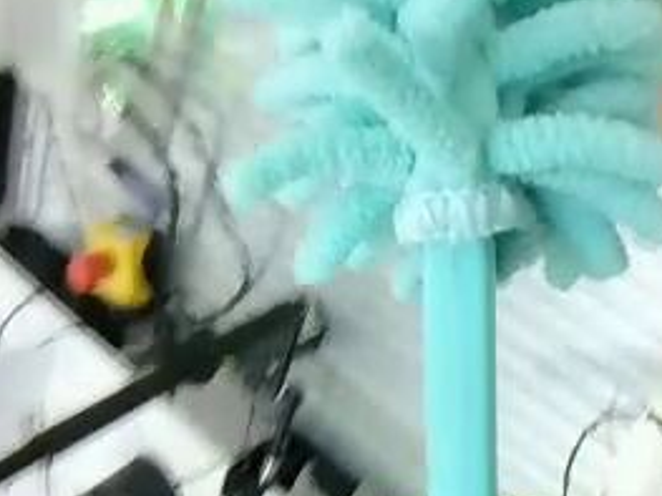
Check whether point (638, 383) lies at a greater depth than point (84, 74). Answer: nope
Between point (227, 310) and point (544, 467), which is nearer the lens? Answer: point (544, 467)
is point (280, 258) nearer to camera compared to point (459, 182) Answer: nope
What's the depth to point (386, 310)? In centimetres, please. Answer: 85.6 cm
What is the Euclidean distance between point (638, 383) and point (227, 310)? In centimetres, please. Answer: 46.2 cm
Please determine how far apart point (84, 74) and point (280, 258) are. In centimetres, please. Answer: 28.0 cm
